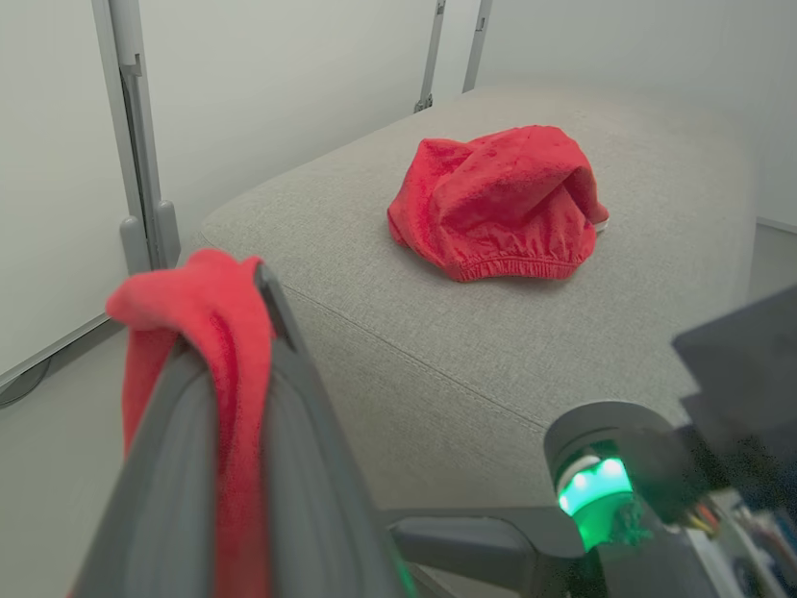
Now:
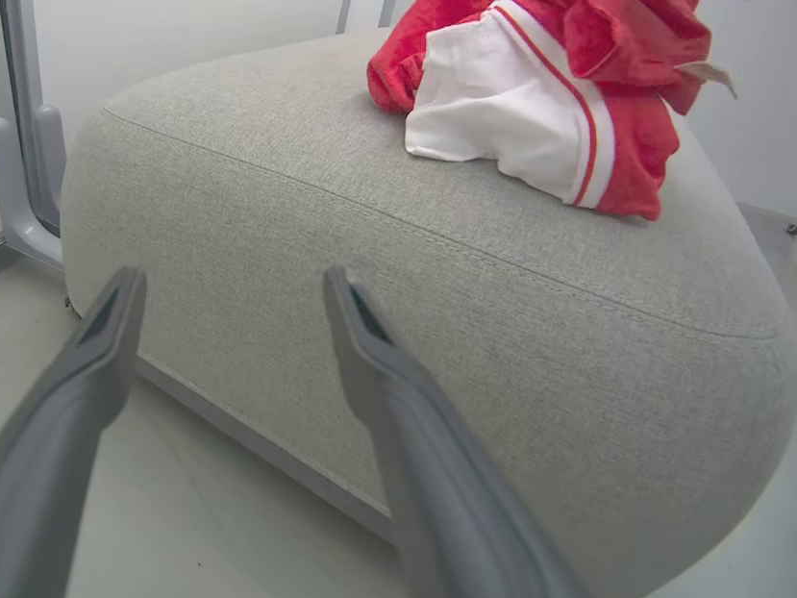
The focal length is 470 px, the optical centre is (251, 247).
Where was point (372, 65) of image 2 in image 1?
[389, 210]
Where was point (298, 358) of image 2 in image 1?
hidden
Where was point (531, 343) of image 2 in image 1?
[472, 443]
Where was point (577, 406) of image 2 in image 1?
[504, 490]
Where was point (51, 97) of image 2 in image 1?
[167, 193]
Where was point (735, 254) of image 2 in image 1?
[656, 383]
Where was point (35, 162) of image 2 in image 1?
[156, 243]
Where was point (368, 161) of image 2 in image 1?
[374, 294]
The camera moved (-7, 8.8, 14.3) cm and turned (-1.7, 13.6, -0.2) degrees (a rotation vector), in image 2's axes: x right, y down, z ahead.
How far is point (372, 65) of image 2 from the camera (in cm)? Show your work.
In image 1: (389, 210)
Lens distortion: small
Without the rotation = (389, 210) rotated by (1.7, -13.6, 0.2) degrees = (274, 198)
Parallax in y = 198 - 65 = 133 px
Pixels from centre = 198 - 247 = -49 px
Depth = (focal length × move down - pixels from centre × move ahead) / parallax = (470 × 8.8 - (-49) × 14.3) / 133 = (4136 - (-700.7)) / 133 = 4836.7 / 133 = 36.4 cm
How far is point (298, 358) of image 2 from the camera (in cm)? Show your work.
In image 1: hidden, so can't triangulate
Estimated depth ≈ 33.5 cm
